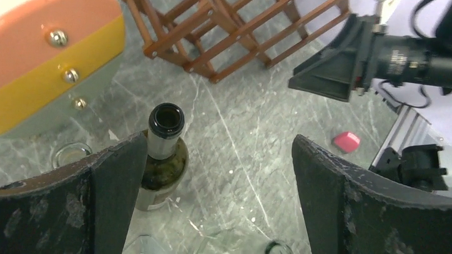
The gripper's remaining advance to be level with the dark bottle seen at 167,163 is 5 centimetres.
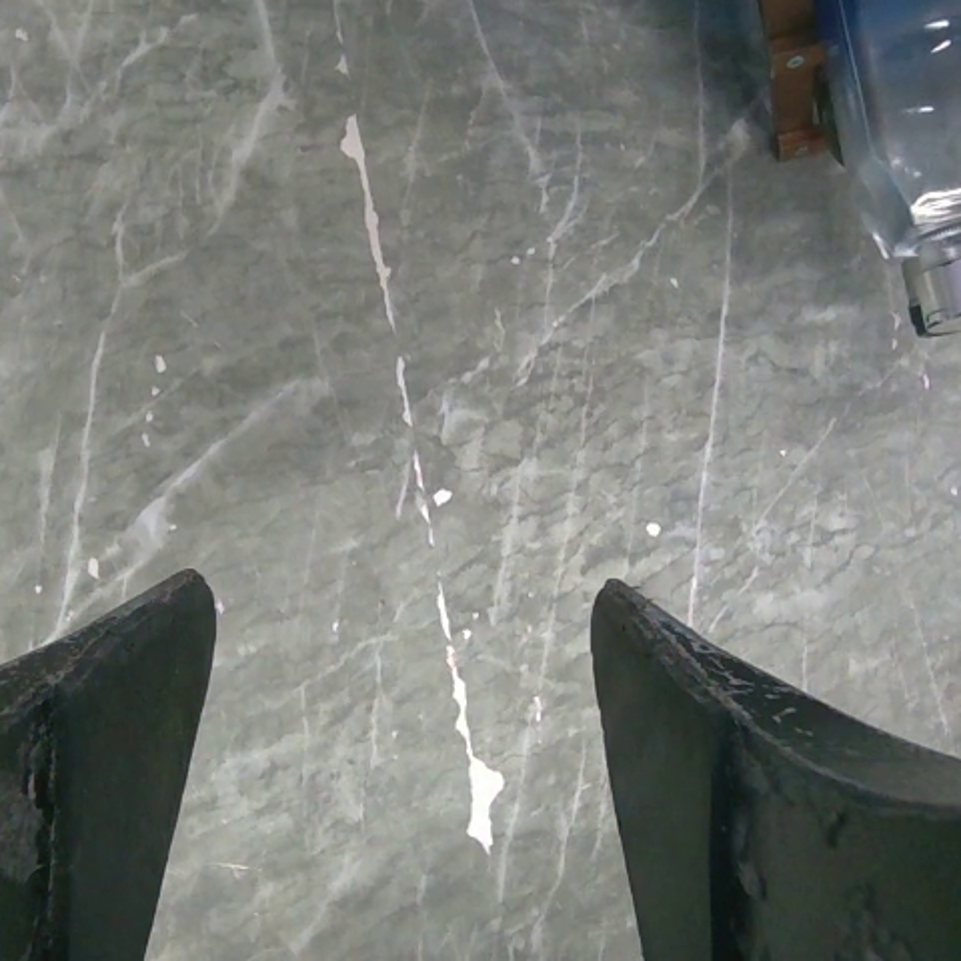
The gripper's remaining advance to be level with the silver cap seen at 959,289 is 17 centimetres.
